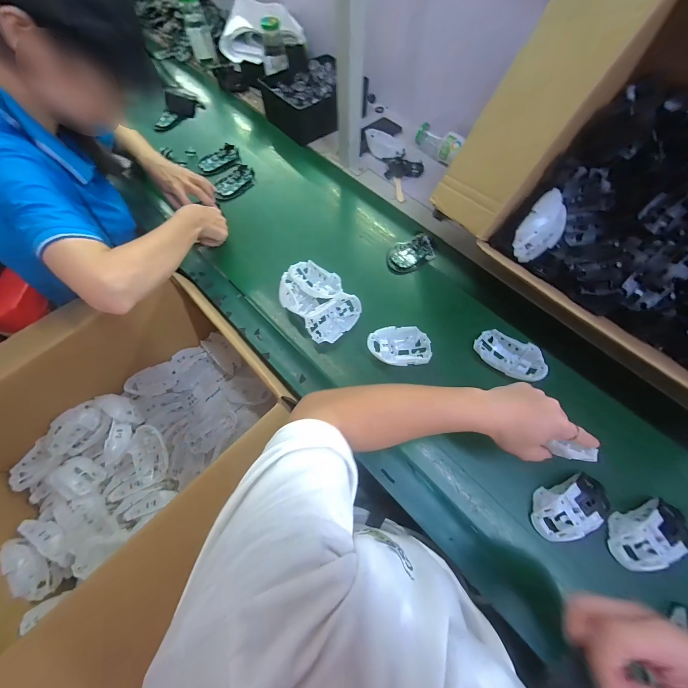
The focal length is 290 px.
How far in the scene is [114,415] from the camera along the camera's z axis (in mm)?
585

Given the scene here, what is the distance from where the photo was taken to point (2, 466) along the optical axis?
21.65 inches

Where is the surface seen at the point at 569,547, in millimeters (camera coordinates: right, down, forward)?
(314, 283, 403)

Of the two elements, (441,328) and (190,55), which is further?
(190,55)

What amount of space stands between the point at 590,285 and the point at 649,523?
0.35 m

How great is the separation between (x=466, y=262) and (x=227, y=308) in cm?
51.3

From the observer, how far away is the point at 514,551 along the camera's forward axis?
410mm

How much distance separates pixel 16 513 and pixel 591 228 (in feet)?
3.68

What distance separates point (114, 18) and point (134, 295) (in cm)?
41.7

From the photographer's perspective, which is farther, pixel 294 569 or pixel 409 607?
pixel 409 607

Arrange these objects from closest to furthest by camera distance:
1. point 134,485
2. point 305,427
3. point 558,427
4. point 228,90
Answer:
point 305,427 < point 558,427 < point 134,485 < point 228,90

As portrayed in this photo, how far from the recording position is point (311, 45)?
984 mm

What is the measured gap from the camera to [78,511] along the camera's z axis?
542mm

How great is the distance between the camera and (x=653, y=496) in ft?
1.44

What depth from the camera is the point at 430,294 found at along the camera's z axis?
0.58 meters

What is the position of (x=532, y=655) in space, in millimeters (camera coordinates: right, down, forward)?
(237, 391, 364)

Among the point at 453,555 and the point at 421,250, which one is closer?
the point at 453,555

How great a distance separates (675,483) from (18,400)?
1.15 metres

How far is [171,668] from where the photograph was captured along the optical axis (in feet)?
0.48

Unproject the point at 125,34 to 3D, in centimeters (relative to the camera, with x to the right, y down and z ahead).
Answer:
(-33.6, -47.6, 44.6)

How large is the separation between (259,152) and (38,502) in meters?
0.92

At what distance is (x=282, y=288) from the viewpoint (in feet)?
1.79

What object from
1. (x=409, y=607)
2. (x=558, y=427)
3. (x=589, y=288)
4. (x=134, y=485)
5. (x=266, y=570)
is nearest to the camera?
(x=266, y=570)
